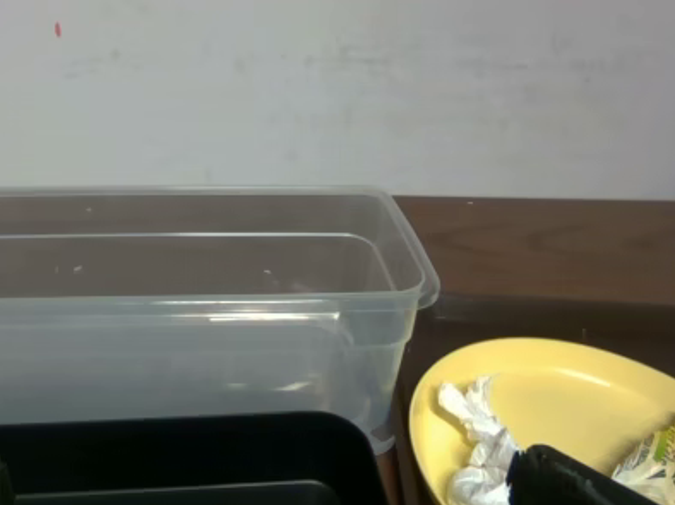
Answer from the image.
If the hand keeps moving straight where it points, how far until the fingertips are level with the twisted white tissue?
Estimated 120 millimeters.
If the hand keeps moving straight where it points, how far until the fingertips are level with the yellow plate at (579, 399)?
Estimated 201 millimeters.
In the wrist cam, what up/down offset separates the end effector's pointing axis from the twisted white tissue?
That's 128 millimeters down, gripper frame.
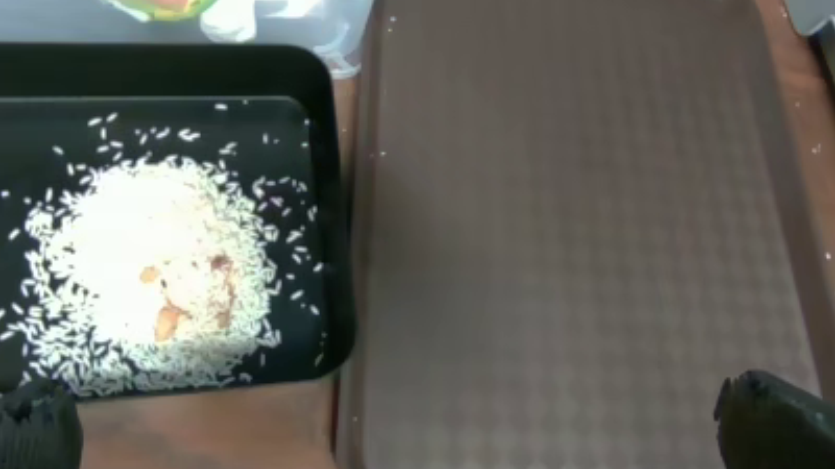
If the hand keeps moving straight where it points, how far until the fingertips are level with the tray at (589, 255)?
Estimated 273 millimeters.
